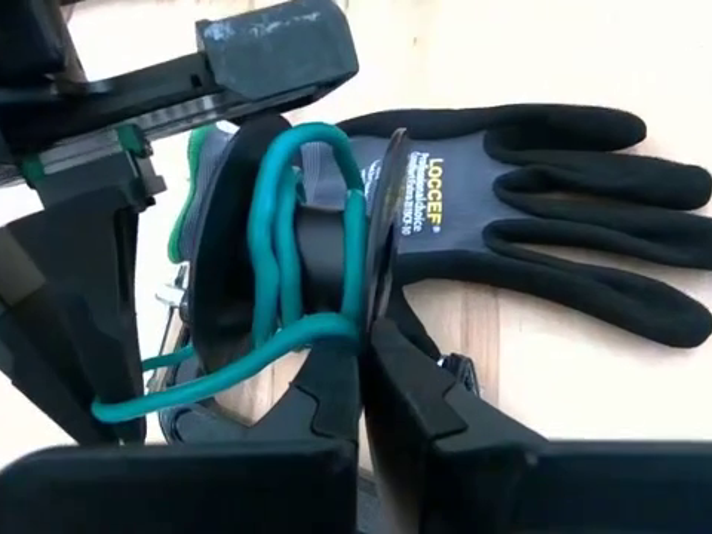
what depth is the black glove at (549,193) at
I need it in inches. Approximately 8.8 inches
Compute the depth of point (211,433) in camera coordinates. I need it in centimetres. Approximately 21.0 centimetres
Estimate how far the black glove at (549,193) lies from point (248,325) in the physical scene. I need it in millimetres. Approximately 163 millimetres
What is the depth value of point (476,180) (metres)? Approximately 0.227 metres
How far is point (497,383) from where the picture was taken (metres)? Approximately 0.207 metres
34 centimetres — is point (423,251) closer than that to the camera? Yes
